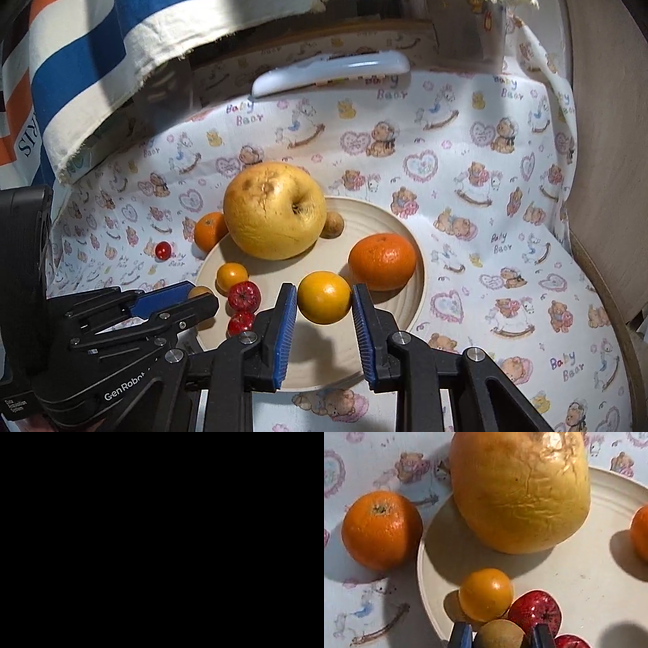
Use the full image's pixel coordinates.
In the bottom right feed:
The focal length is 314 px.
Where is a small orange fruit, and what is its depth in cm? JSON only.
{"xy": [485, 593], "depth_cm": 15.0}
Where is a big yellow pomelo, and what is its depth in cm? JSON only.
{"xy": [522, 478], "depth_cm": 14.0}
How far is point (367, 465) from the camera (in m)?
0.178
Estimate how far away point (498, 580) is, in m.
0.154
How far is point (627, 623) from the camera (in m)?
0.168
